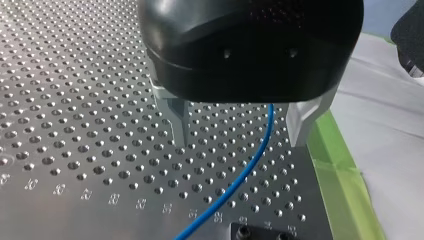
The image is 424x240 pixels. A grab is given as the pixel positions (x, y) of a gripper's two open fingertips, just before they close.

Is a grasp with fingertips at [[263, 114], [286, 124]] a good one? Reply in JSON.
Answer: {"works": false, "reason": "off_balance"}

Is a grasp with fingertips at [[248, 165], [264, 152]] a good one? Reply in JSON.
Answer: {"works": false, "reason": "too_narrow"}

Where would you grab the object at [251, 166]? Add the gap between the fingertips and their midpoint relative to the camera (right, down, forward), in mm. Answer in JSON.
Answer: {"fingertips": [[246, 149], [272, 161]], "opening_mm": 28, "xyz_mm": [43, 26, 301]}

